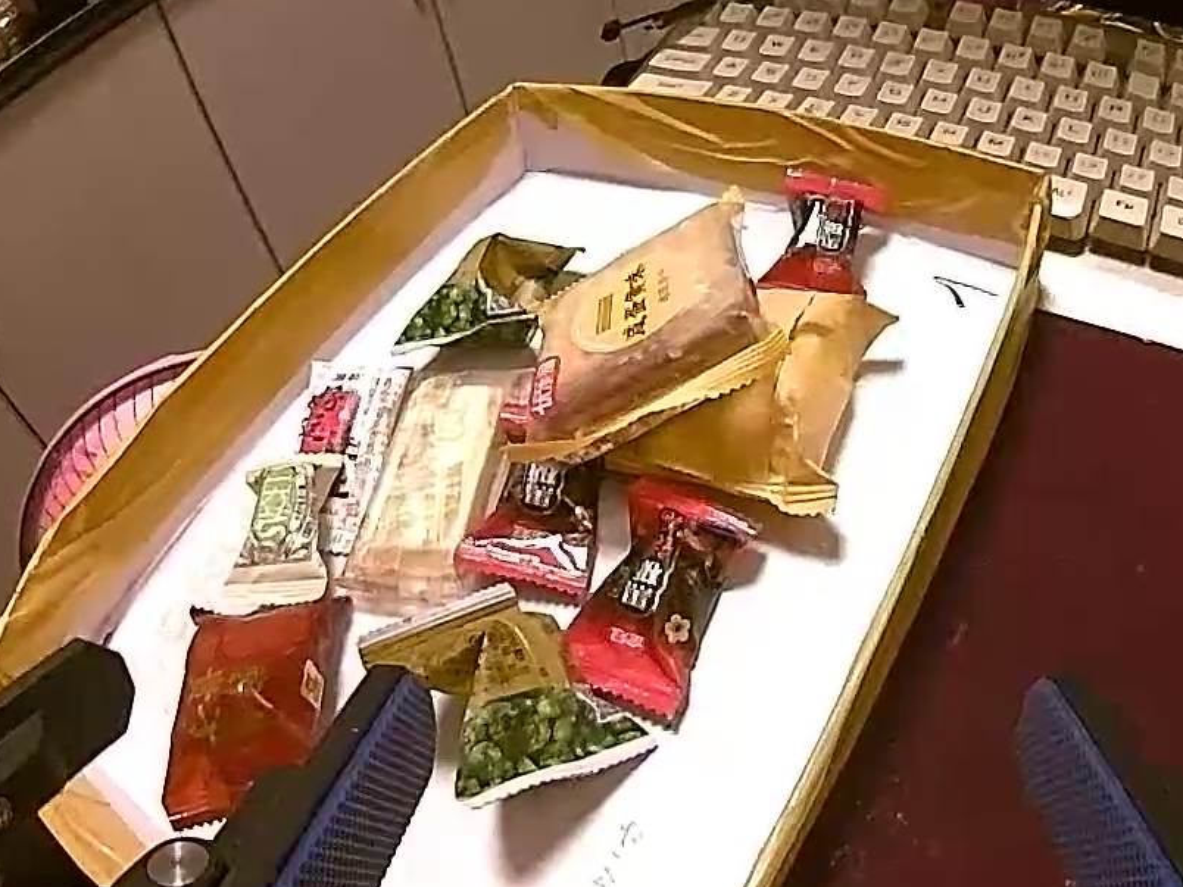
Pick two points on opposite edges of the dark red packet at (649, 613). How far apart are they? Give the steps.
Real span ≈ 5.8 cm
Edge pixels: (612, 698), (703, 494)
Span in the image = √((703 - 612)² + (698 - 494)²) = 223 px
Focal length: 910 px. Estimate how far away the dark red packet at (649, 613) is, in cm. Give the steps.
Depth = focal length · real span / span in the image = 910 · 5.8 / 223 = 23.7 cm
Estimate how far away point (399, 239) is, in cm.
33.0
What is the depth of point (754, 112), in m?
0.325
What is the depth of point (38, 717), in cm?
10.4
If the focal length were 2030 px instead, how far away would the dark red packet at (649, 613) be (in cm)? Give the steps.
Depth = focal length · real span / span in the image = 2030 · 5.8 / 223 = 52.8 cm
